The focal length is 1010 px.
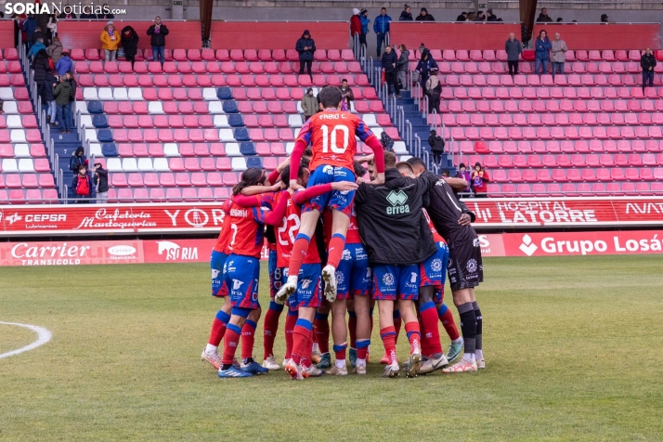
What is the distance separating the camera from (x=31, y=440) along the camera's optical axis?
243 inches

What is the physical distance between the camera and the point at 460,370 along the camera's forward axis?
29.3ft

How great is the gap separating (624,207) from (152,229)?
13749mm

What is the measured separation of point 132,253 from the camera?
88.1 ft

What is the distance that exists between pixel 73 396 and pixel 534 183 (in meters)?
26.6

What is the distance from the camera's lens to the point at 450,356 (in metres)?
9.73

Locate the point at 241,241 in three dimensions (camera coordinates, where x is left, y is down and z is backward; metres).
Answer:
(0.81, 0.19, -9.10)

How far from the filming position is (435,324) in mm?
8914

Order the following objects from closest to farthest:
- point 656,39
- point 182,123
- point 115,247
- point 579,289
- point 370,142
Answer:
point 370,142, point 579,289, point 115,247, point 182,123, point 656,39

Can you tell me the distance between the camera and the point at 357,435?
6.16 meters

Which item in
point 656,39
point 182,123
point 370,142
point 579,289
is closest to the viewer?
point 370,142

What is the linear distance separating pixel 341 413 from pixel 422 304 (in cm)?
236

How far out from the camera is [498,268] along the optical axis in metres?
23.1

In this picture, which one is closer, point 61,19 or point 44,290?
point 44,290

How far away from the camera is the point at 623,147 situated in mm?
34719

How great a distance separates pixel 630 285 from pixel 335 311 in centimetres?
1024

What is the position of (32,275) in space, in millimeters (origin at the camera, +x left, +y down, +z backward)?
(6667, 1213, -22469)

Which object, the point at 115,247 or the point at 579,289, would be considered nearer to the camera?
the point at 579,289

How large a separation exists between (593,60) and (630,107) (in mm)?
3290

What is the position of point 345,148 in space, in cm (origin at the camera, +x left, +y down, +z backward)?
(-13, -65, -896)

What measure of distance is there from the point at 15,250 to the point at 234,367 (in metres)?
18.7

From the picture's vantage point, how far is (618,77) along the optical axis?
1486 inches

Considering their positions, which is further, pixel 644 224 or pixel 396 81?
pixel 396 81
